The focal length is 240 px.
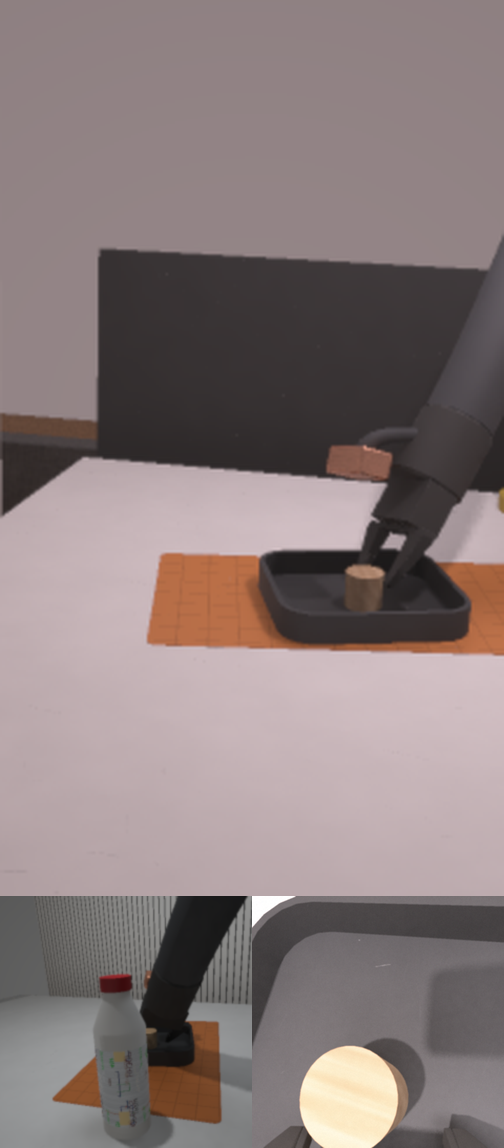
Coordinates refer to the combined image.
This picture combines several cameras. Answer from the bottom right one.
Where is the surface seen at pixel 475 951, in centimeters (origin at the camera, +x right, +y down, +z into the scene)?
(4.4, -3.2, 11.2)

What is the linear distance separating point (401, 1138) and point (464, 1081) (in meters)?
0.034

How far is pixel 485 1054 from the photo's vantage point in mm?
99

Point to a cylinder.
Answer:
[352, 1098]

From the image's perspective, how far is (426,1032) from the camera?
107 millimetres

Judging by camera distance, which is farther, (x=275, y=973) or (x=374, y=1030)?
(x=275, y=973)

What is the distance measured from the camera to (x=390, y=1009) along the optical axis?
0.371 feet

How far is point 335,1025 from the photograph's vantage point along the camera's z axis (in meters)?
0.117

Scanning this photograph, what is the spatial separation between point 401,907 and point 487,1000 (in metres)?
0.054

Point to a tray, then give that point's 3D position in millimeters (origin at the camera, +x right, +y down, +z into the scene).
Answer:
(391, 1002), at (6, -9, 114)

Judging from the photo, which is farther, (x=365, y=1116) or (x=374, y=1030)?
(x=374, y=1030)

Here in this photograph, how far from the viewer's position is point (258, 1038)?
0.410 feet

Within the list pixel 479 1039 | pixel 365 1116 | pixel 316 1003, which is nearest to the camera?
pixel 365 1116

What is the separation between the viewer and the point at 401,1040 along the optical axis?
0.108m

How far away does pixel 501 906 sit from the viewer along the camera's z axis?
9.1 centimetres

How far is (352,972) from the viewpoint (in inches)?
4.85

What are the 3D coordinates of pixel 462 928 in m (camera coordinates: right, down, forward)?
(0.037, -0.041, 0.107)

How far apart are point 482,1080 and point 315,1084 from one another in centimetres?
6.4

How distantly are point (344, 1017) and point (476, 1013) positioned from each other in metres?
0.060
